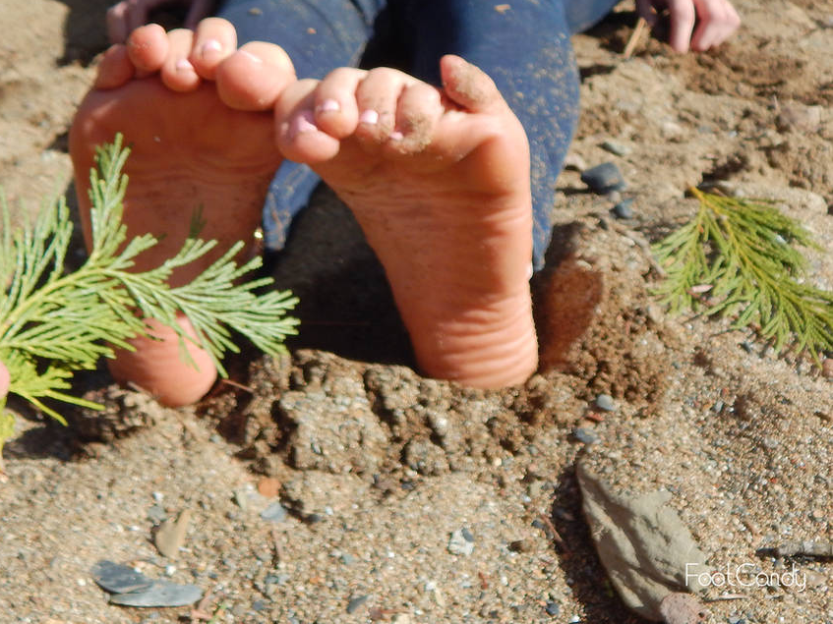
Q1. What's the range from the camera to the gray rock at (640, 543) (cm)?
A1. It's 57.8cm away.

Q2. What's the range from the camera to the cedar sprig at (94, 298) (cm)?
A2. It's 61.5cm away.

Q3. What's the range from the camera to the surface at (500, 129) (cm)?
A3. It's 55.3cm away.

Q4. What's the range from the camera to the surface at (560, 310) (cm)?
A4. It's 67.8cm away.

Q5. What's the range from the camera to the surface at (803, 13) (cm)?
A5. It's 90.5cm away.

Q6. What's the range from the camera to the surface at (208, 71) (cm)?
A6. It's 57.2cm away.

